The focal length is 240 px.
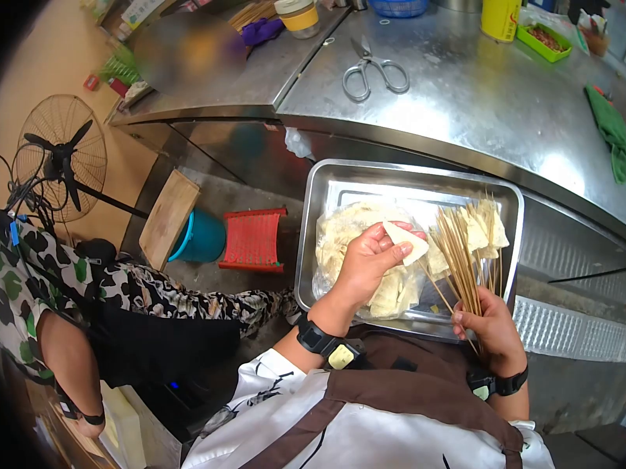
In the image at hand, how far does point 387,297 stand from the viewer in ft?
1.345

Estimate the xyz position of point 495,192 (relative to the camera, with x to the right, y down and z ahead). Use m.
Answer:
(0.315, -0.072, 0.325)

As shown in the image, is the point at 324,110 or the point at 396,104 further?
the point at 324,110

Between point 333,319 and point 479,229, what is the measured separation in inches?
10.02

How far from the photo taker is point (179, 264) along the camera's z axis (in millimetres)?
1564

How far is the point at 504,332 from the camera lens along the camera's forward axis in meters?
0.228

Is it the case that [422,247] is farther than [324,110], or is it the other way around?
[324,110]

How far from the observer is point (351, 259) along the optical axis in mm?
303

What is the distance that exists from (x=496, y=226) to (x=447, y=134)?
0.531ft

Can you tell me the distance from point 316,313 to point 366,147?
15.54 inches

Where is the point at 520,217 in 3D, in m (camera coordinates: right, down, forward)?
(0.337, -0.025, 0.285)

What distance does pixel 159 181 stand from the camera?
1549mm

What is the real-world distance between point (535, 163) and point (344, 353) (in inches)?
15.13

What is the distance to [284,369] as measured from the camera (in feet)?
0.999

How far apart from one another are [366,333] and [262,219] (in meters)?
0.675

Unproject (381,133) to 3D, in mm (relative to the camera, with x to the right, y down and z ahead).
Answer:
(150, -229, 493)

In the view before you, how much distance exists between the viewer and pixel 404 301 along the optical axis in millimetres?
391

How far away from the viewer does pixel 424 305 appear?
40.5cm

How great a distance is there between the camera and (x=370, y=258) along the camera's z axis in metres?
0.286

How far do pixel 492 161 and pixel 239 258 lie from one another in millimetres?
907
